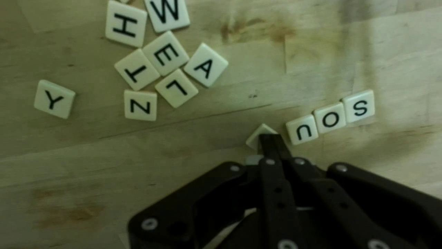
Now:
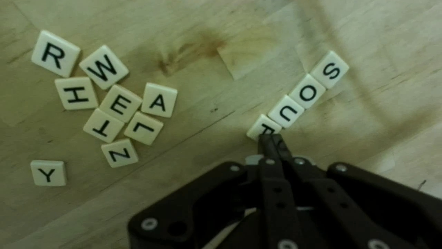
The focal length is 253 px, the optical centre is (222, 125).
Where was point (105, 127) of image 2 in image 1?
[139, 72]
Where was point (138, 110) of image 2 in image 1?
[181, 67]
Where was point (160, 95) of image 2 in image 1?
[210, 60]
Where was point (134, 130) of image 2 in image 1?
[166, 87]
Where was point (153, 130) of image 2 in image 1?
[185, 94]
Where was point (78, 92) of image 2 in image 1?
[128, 23]
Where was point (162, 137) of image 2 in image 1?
[190, 104]
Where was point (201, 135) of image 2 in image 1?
[228, 117]
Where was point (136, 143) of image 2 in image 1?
[161, 101]
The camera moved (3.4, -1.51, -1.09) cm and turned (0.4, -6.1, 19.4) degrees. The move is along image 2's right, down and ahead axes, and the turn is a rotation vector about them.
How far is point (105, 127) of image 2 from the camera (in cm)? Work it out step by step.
Same point in image 1: (139, 72)
Lens distortion: small
With the camera's turn undone = (139, 72) rotated by (-0.4, 6.1, -19.4) degrees = (156, 101)
Disparity in x = 156 − 105 = 51 px
Pixels from centre = 156 − 222 = -66 px
Depth = (focal length × move right − pixels from centre × move ahead) / disparity = (253 × 3.4 − (-66) × (-1.09)) / 51 = (860.2 − 71.94) / 51 = 788.26 / 51 = 15.5 cm
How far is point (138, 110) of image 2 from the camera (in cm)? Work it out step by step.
Same point in image 1: (181, 67)
Lens distortion: small
With the camera's turn undone = (181, 67) rotated by (-0.4, 6.1, -19.4) degrees = (192, 82)
Disparity in x = 192 − 138 = 54 px
Pixels from centre = 192 − 222 = -30 px
Depth = (focal length × move right − pixels from centre × move ahead) / disparity = (253 × 3.4 − (-30) × (-1.09)) / 54 = (860.2 − 32.7) / 54 = 827.5 / 54 = 15.3 cm
